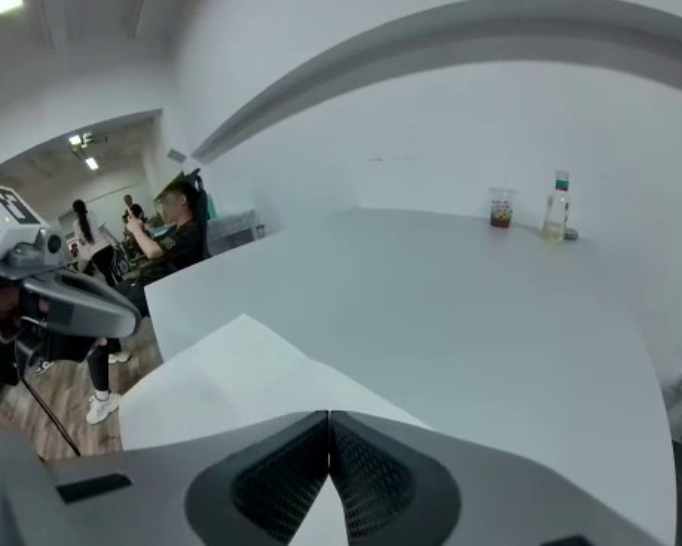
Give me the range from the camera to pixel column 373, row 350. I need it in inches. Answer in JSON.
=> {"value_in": 9.3}
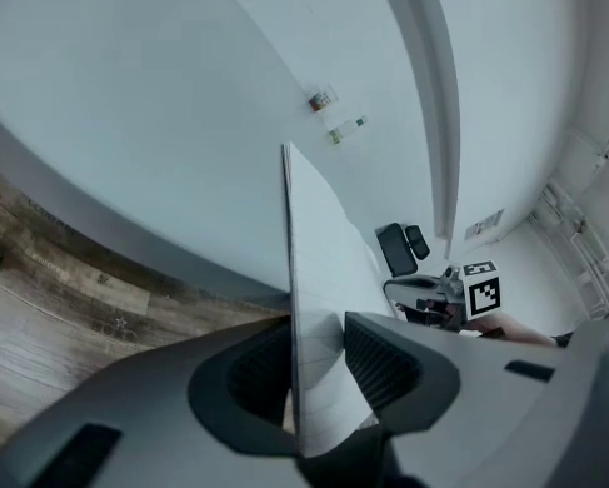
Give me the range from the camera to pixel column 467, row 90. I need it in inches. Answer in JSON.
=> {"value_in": 22.8}
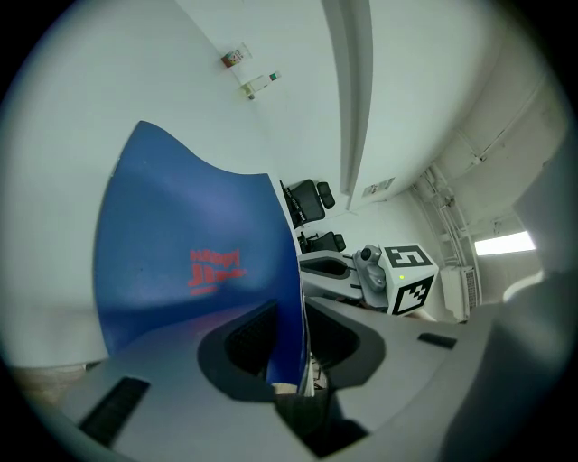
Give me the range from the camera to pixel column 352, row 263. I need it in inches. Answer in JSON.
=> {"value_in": 7.3}
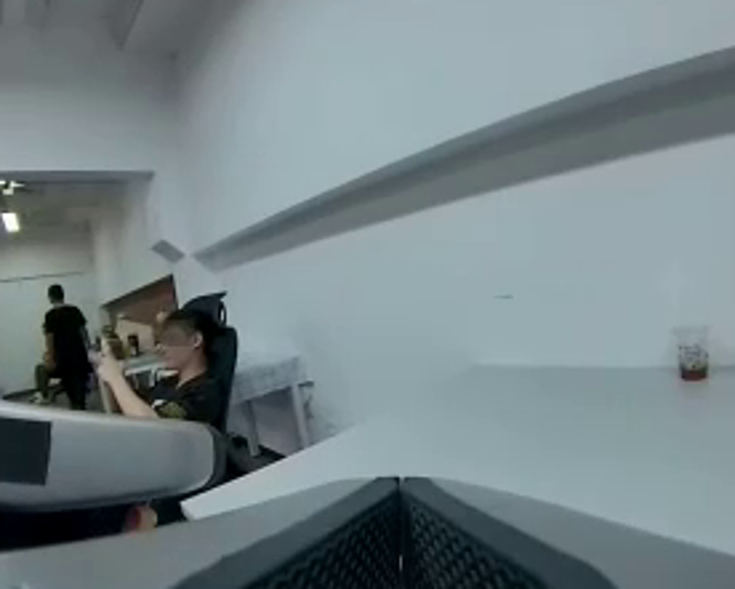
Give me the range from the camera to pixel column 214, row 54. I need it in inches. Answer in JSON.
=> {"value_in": 87.4}
